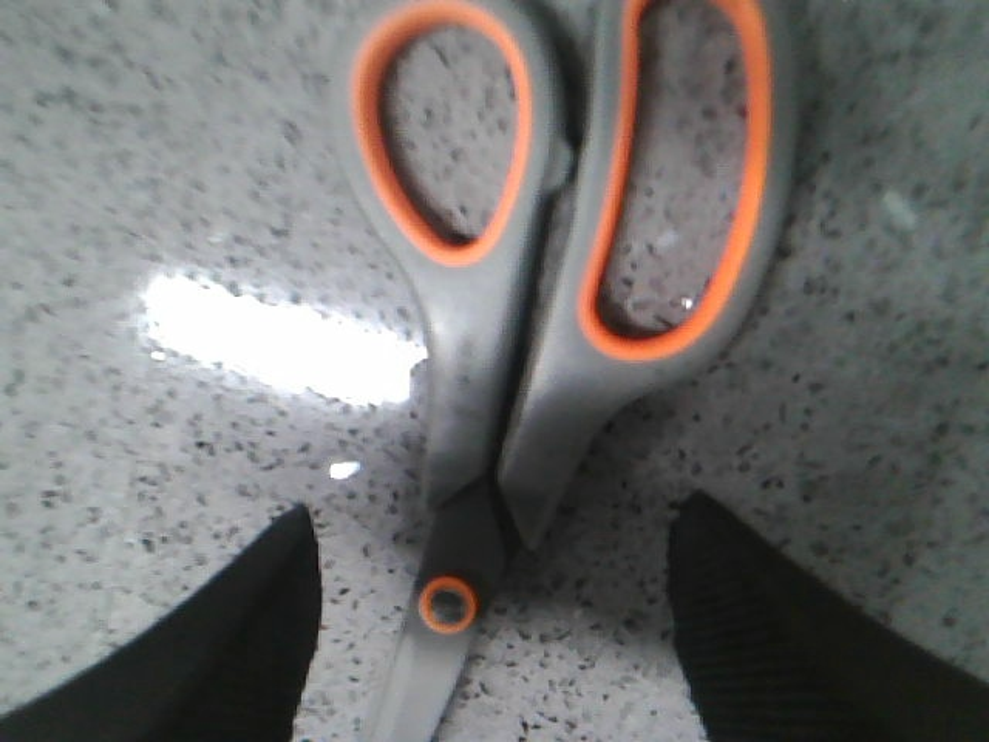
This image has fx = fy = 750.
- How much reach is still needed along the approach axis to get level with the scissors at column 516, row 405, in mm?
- The scissors at column 516, row 405: 23 mm.
